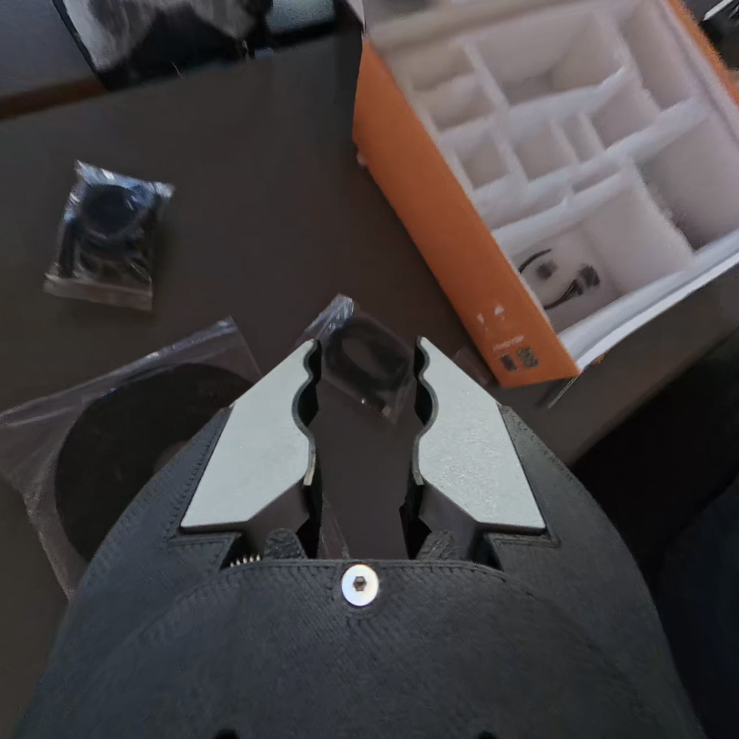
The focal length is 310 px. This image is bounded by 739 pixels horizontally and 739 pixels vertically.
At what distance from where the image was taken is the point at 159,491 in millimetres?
69

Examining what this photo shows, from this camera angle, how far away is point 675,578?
0.891 feet

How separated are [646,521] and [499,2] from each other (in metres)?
0.467

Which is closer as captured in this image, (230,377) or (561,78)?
(230,377)

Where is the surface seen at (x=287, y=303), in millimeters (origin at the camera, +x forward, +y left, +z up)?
(269, 71, 57)

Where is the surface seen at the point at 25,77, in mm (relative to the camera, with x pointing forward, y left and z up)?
(256, 284, 241)

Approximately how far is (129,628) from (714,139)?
53.8 centimetres

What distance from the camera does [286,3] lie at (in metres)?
0.317

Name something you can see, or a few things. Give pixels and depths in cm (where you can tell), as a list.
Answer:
- bagged black disc (132, 452): 22.8 cm
- clear bag (366, 372)
- dark table (259, 180): 28.2 cm

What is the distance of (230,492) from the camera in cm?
6.9

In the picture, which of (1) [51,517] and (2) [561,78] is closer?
(1) [51,517]

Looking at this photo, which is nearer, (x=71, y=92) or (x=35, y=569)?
(x=35, y=569)

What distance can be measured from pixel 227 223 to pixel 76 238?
0.348ft

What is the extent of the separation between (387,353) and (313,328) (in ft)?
0.225

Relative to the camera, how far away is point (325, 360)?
0.876ft

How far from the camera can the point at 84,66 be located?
10.52 inches

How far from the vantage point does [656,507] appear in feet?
0.944

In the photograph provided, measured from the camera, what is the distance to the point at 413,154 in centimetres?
23.9
